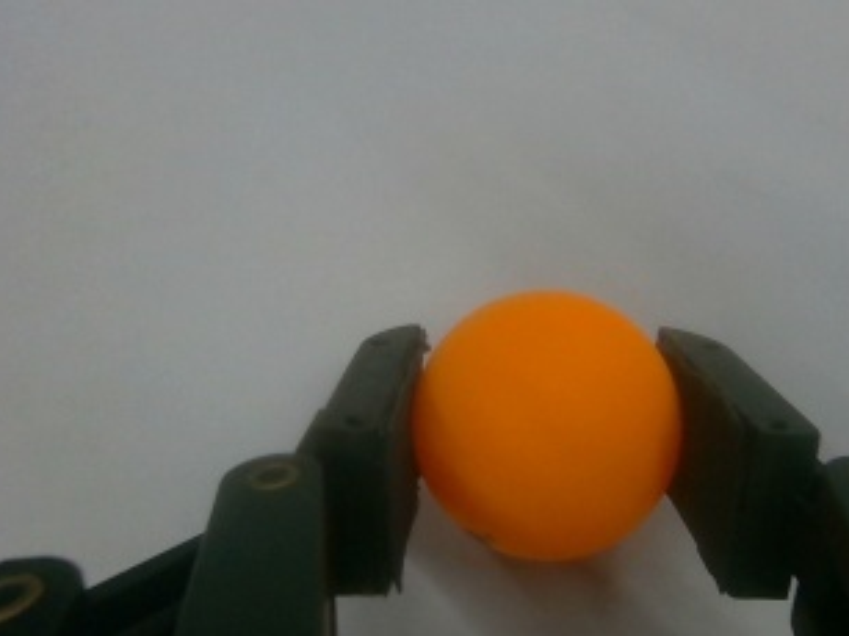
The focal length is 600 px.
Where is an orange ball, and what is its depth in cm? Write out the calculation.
Pixel: (546, 396)
Edge pixels: (546, 294), (546, 559)
Apparent span = 559 - 294 = 265 px
Physical span ≈ 3.5 cm
Depth = focal length · physical span / apparent span = 600 · 3.5 / 265 = 7.9 cm
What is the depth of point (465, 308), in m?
0.133
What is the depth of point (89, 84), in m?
0.157
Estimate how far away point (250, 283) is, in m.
0.135
